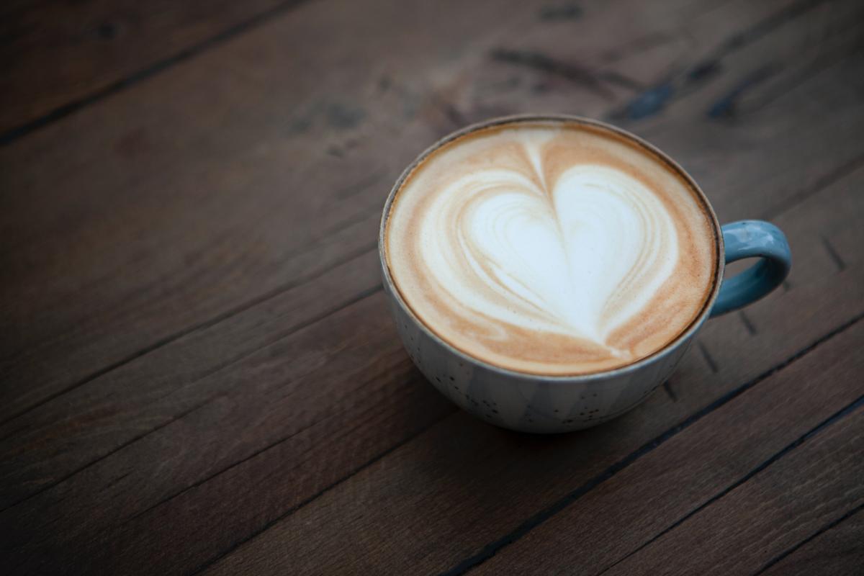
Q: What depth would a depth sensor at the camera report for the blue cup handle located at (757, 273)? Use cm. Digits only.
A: 34.9
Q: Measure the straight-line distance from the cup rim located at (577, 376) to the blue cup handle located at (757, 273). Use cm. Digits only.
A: 8.8
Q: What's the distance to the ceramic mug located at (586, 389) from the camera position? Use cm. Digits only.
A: 30.7
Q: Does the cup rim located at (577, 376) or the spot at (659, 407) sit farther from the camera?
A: spot at (659, 407)
